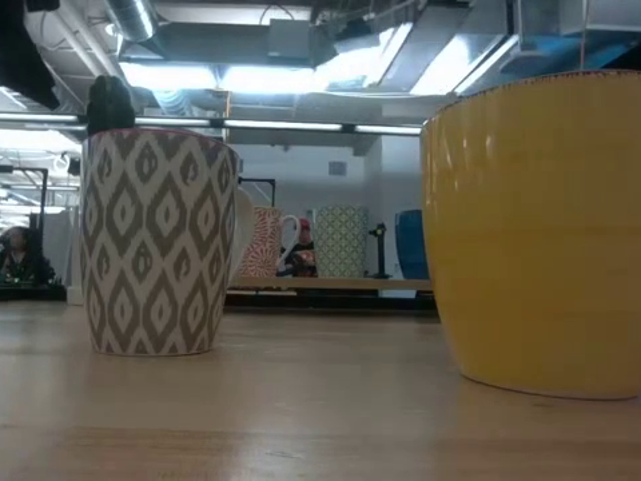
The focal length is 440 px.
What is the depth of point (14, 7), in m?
0.40
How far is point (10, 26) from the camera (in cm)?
40.8
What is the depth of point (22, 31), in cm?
40.7
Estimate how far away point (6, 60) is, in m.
0.41
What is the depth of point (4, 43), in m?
0.41
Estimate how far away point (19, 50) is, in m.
0.41
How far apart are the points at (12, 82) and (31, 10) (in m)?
0.08
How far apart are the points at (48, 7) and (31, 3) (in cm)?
1.9
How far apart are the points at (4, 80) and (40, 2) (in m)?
0.09
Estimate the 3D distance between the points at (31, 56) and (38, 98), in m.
0.06
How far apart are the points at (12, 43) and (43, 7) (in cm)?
9.7
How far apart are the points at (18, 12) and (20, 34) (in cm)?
1.8
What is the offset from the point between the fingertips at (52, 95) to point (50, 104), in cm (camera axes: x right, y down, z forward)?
-1.2, 0.4, 1.9
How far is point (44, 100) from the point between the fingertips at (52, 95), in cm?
2.5
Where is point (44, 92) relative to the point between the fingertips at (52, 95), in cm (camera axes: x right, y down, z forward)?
-1.8, -0.9, 1.9
